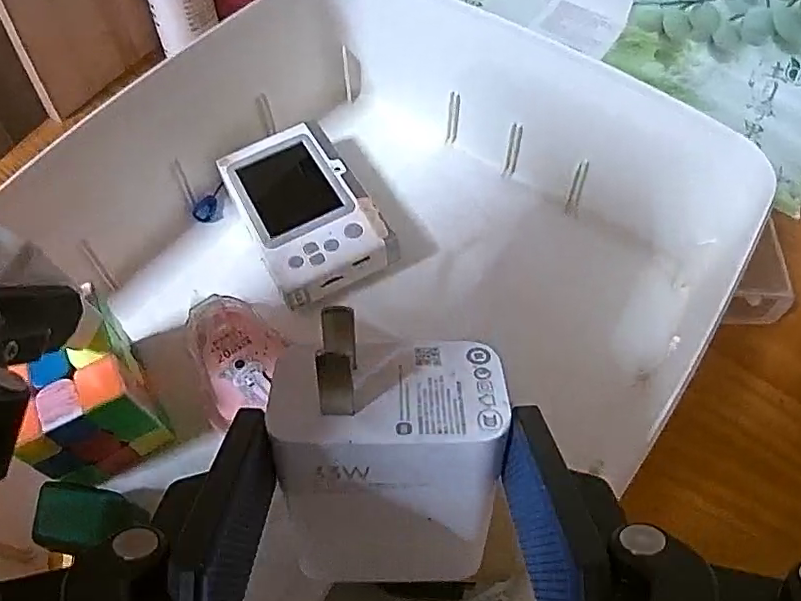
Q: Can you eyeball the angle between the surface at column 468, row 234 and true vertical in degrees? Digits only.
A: 89
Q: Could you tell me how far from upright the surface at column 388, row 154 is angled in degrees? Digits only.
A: 90
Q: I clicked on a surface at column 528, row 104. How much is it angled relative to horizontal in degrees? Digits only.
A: 87
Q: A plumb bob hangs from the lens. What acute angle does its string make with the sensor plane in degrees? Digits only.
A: 59
